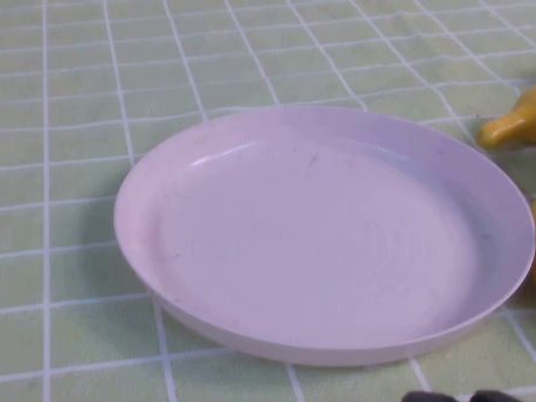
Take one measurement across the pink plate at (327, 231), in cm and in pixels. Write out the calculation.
Physical size ~ 17.7 cm
Opposite edges: (114, 215), (532, 257)
Apparent size = sqrt((532 - 114)**2 + (257 - 215)**2) = 420 px
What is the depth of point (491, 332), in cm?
28.7
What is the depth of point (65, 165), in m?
0.40
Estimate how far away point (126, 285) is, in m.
0.32
